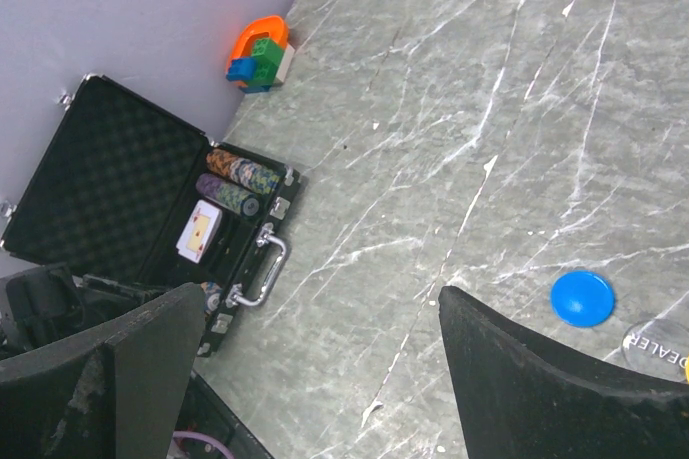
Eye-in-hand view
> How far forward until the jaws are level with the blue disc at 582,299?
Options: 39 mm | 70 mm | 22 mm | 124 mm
124 mm
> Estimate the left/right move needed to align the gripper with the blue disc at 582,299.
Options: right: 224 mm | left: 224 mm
right: 224 mm
